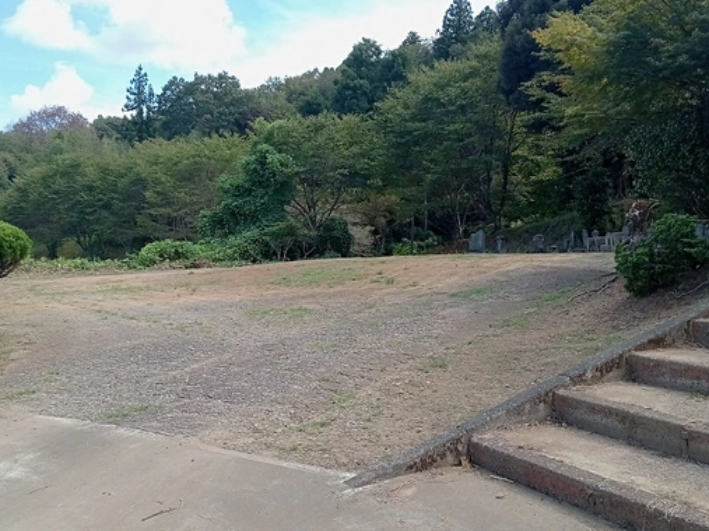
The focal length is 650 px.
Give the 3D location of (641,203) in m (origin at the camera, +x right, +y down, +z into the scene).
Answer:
(5.30, -1.15, 12.24)

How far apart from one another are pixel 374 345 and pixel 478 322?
1158 millimetres

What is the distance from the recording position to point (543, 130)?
68.5ft

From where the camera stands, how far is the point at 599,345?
15.3 ft

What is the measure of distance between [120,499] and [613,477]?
7.18 ft

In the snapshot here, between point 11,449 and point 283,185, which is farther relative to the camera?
point 283,185

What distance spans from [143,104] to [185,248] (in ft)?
129

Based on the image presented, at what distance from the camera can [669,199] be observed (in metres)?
8.23

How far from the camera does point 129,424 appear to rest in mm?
4126

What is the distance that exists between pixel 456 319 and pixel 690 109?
3.72m

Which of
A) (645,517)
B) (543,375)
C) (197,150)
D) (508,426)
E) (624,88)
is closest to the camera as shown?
(645,517)

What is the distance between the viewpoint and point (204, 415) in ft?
13.9

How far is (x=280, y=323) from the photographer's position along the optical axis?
7.60 metres

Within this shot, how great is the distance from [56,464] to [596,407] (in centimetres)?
288

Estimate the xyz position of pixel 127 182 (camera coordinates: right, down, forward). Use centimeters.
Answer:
(-1047, -385, 2955)

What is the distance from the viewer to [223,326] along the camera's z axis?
301 inches

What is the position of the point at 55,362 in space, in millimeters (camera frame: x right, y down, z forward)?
(-2858, 927, 6092)

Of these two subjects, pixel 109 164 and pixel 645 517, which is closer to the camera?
pixel 645 517

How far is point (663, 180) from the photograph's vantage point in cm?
800

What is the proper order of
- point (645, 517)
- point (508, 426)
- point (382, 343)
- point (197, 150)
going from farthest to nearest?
point (197, 150)
point (382, 343)
point (508, 426)
point (645, 517)

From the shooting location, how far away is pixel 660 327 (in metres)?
4.17

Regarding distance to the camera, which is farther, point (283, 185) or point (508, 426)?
point (283, 185)

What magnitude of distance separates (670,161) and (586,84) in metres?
1.54
